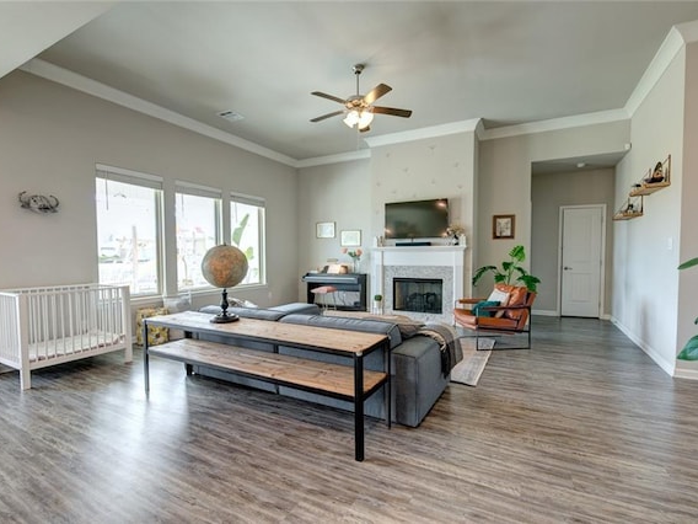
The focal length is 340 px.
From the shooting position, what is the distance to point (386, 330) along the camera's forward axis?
2.45 m

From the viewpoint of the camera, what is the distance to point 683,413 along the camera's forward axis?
2.52 m

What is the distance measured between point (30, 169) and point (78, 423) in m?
2.82

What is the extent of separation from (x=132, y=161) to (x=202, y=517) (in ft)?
14.6

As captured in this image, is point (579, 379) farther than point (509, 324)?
No

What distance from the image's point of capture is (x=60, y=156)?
391 cm

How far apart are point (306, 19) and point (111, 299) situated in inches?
140

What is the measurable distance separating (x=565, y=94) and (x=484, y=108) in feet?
3.29

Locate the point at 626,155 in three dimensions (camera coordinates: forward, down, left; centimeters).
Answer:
(513, -162, -423)

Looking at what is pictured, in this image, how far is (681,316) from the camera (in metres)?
3.20

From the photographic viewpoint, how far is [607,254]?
6.04 metres

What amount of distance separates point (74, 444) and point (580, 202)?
7632mm

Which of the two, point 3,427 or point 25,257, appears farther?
point 25,257

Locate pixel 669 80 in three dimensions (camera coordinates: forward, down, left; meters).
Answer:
(3.49, -1.89, -3.34)

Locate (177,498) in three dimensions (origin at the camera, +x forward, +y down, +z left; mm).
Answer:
(1753, 1197, 865)

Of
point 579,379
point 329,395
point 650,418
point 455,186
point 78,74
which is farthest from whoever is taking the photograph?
point 455,186

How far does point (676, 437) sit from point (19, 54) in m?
5.34

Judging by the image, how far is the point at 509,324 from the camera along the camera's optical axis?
13.8 ft

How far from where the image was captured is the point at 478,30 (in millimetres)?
3173

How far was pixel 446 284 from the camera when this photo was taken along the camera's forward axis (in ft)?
18.4

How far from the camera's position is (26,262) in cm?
367

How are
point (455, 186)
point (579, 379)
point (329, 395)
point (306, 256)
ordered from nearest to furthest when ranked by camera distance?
1. point (329, 395)
2. point (579, 379)
3. point (455, 186)
4. point (306, 256)

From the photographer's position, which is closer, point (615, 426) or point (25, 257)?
point (615, 426)
